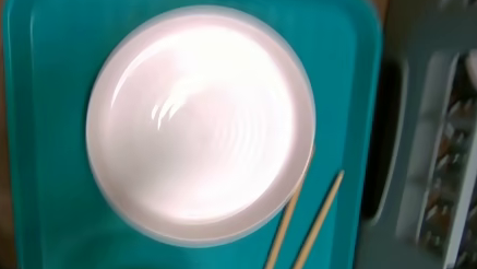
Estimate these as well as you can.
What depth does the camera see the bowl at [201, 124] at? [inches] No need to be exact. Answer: Looks like 12 in.
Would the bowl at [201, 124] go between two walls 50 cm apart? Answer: Yes.
